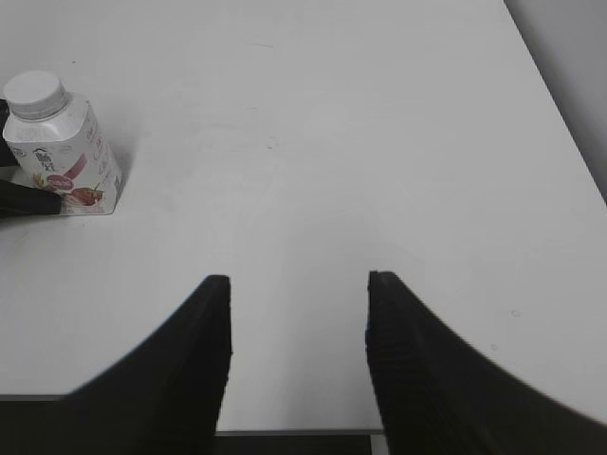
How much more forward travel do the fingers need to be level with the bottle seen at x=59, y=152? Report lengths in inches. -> 9.6 inches
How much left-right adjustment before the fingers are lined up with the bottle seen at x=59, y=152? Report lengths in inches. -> 7.0 inches left
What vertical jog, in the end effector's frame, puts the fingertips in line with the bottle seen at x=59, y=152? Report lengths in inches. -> 1.3 inches down
